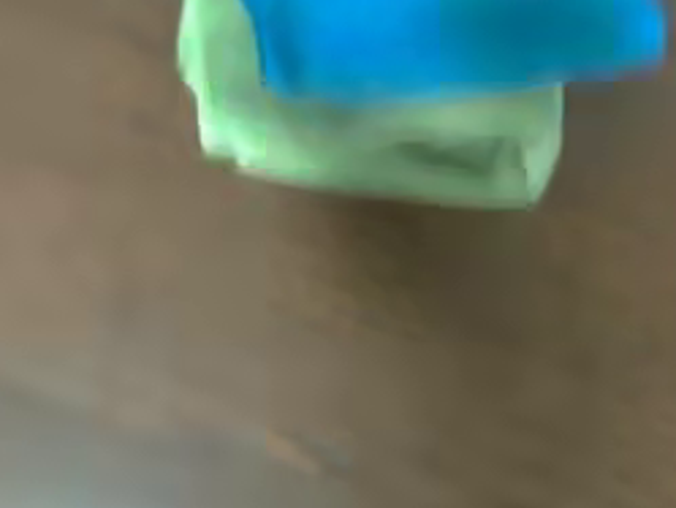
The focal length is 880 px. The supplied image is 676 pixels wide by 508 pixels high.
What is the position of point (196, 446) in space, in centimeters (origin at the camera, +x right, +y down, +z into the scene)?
(-5.4, 7.6, 34.9)

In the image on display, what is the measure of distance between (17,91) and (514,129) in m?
0.20

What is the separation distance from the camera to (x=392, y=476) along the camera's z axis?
0.36 meters

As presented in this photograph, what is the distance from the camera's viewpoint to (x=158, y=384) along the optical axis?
352mm

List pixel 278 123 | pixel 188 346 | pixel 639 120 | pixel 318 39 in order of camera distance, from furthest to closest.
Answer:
pixel 639 120 > pixel 188 346 > pixel 278 123 > pixel 318 39

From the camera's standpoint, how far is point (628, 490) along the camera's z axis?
37.0 centimetres

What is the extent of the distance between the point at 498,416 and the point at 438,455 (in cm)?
3.1

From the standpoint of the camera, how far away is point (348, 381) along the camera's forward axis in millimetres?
363

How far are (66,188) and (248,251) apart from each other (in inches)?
2.91

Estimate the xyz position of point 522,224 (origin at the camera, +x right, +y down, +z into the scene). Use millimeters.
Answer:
(83, -13, 388)

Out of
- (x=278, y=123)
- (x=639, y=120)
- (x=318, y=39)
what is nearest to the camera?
(x=318, y=39)

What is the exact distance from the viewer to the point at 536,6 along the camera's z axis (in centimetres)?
32.8

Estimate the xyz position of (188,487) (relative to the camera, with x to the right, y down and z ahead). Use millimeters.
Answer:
(-57, 91, 346)

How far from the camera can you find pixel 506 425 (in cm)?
36.8

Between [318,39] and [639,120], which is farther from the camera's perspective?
[639,120]

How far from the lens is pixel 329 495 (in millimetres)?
352

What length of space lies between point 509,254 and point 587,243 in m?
0.04

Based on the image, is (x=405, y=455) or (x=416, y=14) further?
(x=405, y=455)

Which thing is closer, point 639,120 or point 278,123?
point 278,123

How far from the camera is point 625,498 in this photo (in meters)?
0.37

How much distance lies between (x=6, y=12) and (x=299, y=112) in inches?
5.19

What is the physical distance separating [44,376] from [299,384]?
9.6 cm

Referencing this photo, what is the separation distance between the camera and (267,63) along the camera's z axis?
295mm
